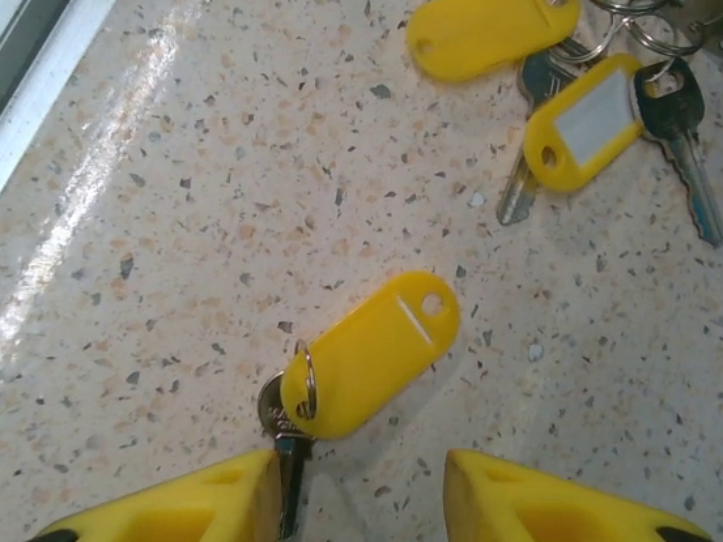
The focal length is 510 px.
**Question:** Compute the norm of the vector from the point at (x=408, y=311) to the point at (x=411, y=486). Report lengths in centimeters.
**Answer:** 4.3

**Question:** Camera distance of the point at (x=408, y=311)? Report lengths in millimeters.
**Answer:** 122

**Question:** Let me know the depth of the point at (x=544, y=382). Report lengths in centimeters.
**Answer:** 13.1

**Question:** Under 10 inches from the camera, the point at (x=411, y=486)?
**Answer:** yes

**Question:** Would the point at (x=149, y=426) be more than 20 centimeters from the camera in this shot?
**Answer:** no

